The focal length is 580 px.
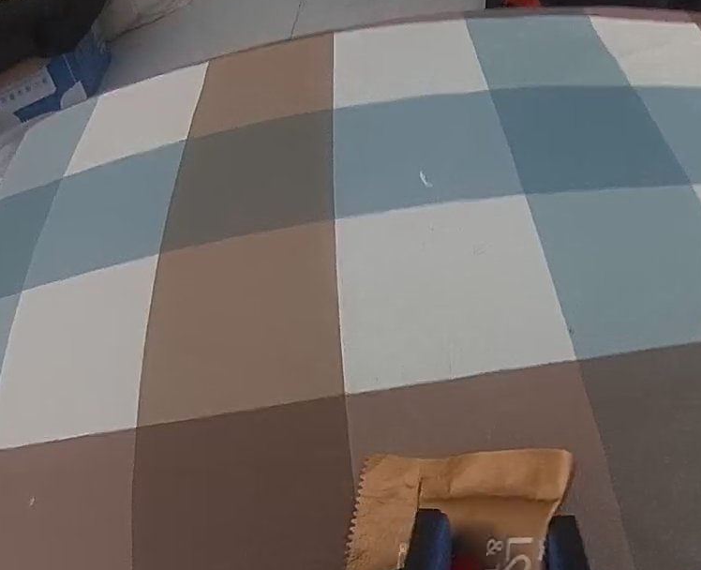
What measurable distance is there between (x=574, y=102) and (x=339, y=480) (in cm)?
17.0

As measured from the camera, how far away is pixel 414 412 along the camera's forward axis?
143 mm

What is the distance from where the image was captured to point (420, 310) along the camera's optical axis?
6.36 inches

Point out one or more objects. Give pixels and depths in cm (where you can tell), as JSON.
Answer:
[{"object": "checked table", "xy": [455, 277], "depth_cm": 16.7}, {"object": "cardboard box", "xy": [34, 87]}]

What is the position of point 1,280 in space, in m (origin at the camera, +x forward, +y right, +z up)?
(0.207, -0.145, 0.009)

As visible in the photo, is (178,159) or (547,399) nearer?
(547,399)

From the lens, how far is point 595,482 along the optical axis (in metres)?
0.12

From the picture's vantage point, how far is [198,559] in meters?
0.13

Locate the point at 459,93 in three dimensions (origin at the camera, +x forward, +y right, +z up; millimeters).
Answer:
(223, 40, 79)

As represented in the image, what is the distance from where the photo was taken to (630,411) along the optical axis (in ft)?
0.43

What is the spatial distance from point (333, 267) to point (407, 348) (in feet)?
0.12

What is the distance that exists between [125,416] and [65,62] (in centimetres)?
121.8

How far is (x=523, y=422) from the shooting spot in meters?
0.14

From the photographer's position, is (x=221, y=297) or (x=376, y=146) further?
(x=376, y=146)

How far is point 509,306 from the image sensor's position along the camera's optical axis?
158 mm

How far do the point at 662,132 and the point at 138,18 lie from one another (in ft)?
4.95

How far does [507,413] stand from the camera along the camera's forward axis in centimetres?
13.9
